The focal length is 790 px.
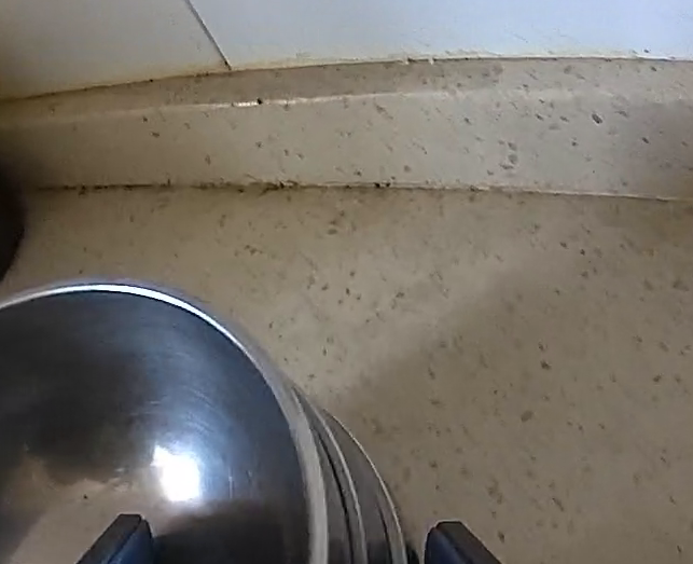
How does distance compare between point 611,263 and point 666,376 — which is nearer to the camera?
point 666,376

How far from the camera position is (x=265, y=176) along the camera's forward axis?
0.277 metres

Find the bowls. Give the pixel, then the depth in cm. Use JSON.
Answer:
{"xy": [66, 465], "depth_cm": 16.0}

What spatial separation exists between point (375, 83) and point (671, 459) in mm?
132

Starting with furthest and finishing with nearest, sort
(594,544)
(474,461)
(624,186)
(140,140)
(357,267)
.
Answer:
(140,140) > (357,267) > (624,186) > (474,461) > (594,544)

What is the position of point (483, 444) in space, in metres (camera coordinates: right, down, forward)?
(0.036, 0.042, 0.204)

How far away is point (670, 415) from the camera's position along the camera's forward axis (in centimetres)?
19.1

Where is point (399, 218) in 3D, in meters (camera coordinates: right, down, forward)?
(0.017, -0.020, 0.255)

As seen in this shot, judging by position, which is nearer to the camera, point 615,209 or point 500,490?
point 500,490

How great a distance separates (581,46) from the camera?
0.205m

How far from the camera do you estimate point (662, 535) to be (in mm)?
176

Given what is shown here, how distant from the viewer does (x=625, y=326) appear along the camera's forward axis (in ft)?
0.683

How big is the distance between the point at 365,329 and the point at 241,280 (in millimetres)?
50

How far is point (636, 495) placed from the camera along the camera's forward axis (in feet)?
0.601

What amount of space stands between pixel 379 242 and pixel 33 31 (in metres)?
0.143

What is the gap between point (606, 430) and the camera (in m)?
0.195

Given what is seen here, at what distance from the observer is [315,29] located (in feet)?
0.753

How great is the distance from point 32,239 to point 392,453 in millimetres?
185
